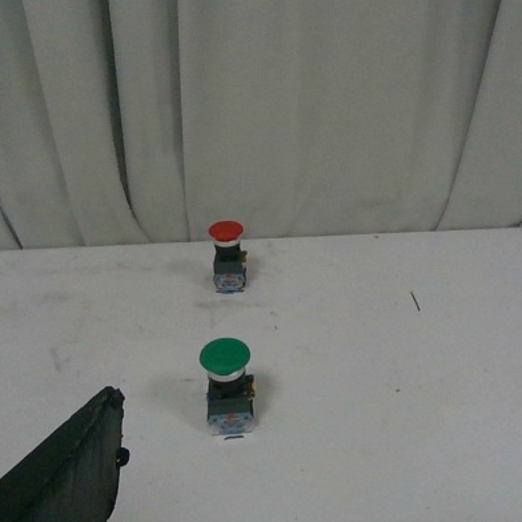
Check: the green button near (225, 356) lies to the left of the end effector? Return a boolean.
true
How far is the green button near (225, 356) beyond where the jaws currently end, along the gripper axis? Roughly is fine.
0.23 m
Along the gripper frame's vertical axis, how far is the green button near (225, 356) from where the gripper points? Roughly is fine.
0.18 m down
